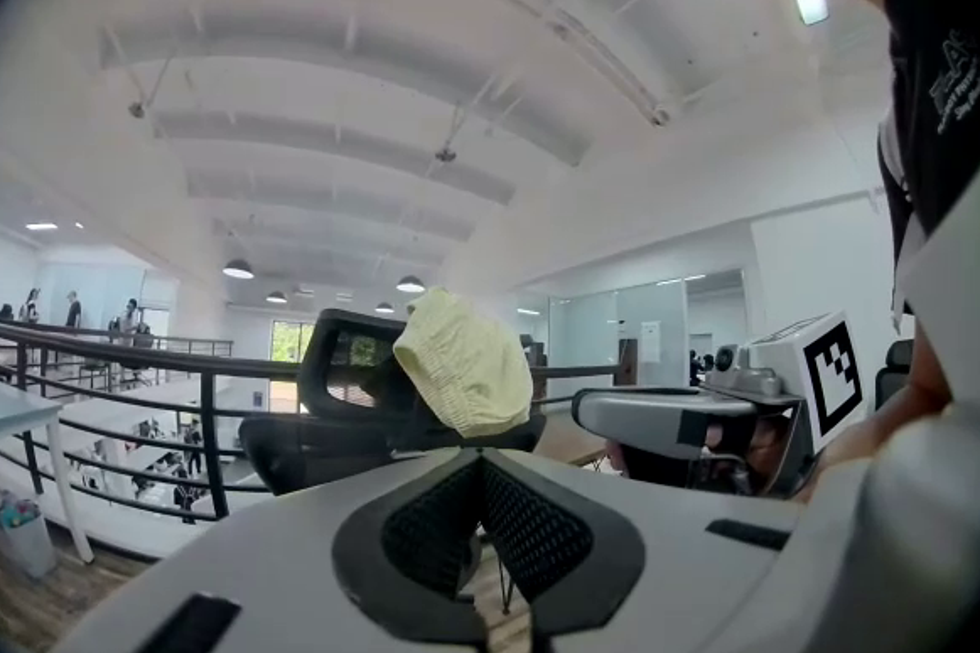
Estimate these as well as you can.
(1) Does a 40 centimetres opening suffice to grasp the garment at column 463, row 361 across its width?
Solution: Yes
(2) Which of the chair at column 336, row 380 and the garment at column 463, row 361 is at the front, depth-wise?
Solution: The garment
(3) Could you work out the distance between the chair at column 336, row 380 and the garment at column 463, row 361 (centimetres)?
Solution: About 20.8 centimetres
